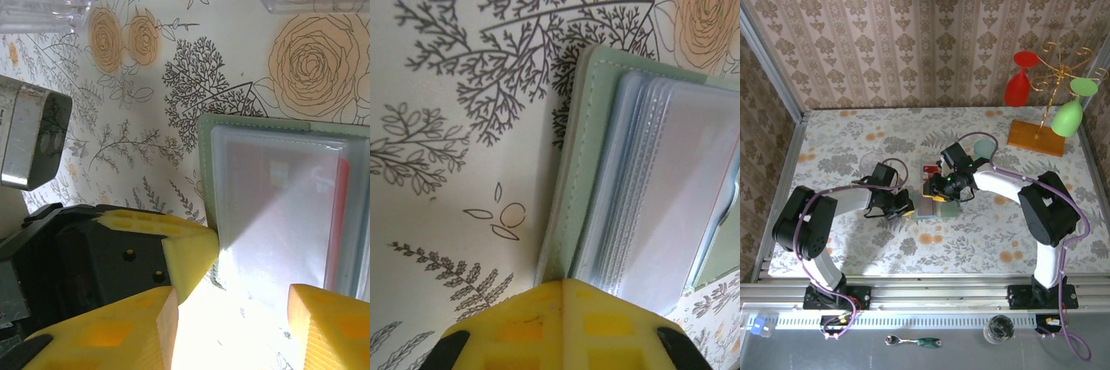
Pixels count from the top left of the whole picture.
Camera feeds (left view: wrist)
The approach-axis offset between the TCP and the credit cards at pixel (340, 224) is 2.7 cm.
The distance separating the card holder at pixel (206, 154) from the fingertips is 8.5 cm.
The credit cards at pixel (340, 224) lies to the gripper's right.
